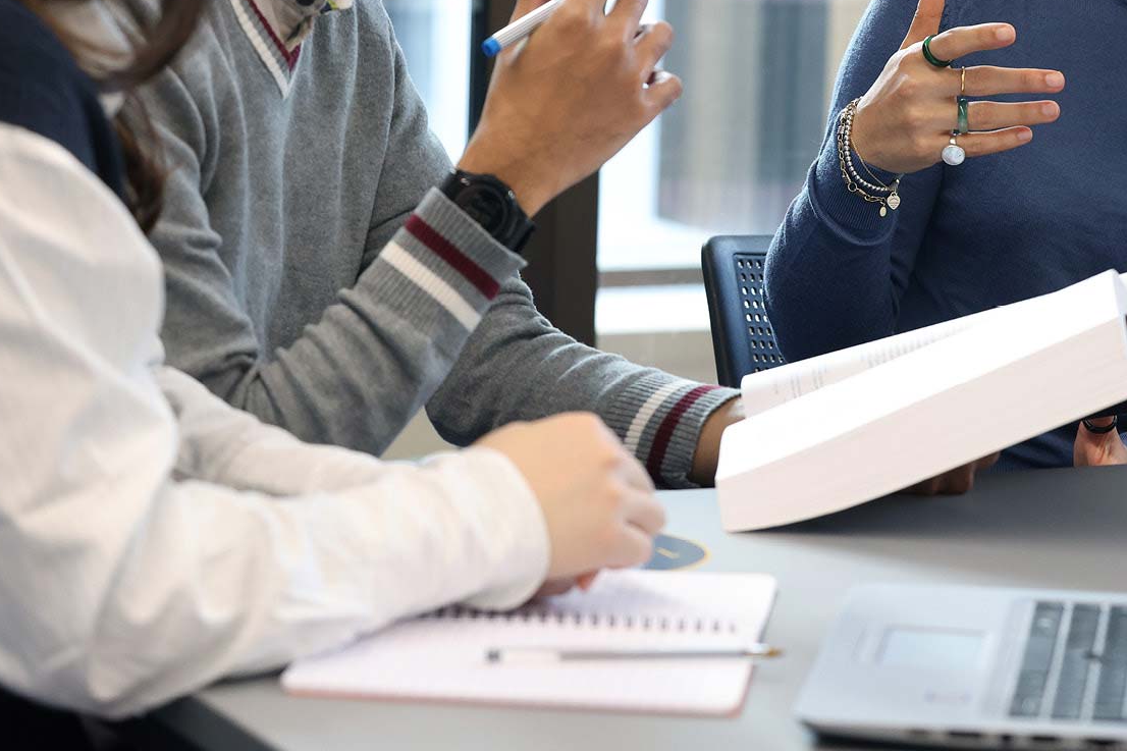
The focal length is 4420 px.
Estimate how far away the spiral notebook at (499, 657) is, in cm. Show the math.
Endpoints: (284, 672), (745, 697)
Physical size ≈ 23.3 cm
Size in pixels = √((745 - 284)² + (697 - 672)²) = 462 px
Depth = focal length × physical size / size in pixels = 4420 × 23.3 / 462 = 222.9 cm
